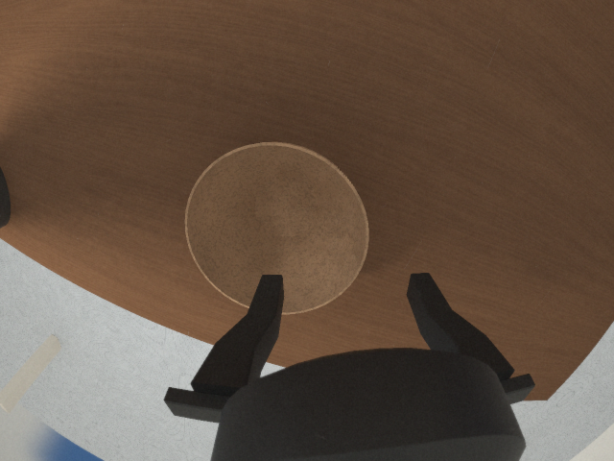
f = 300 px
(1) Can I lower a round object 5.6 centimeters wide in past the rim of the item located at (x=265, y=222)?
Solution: Yep
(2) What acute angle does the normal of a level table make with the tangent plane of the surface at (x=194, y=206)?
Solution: 8°
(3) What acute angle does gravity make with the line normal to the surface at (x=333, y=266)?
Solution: 63°
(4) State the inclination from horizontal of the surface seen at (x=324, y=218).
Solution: 44°
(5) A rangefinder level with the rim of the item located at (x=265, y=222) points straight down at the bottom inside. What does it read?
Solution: 4.8 centimeters
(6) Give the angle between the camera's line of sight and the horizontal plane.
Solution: 66°
